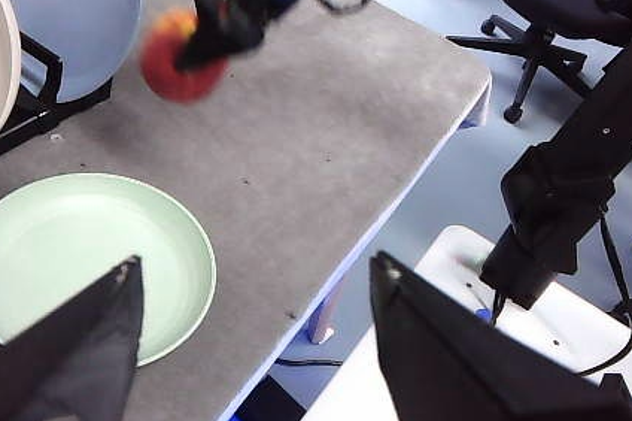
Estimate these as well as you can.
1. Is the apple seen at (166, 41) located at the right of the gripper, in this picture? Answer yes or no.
no
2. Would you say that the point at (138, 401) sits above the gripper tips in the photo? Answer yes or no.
No.
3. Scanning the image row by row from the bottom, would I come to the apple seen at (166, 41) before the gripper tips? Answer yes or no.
No.
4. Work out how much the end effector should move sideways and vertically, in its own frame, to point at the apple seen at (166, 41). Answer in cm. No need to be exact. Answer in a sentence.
The sideways and vertical offset from the gripper's axis to the apple seen at (166, 41) is 8 cm to the left and 5 cm down.
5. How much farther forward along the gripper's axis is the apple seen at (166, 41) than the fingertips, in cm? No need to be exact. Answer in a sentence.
Projected onto the approach axis, the distance from the fingertips to the apple seen at (166, 41) comes to 44 cm.
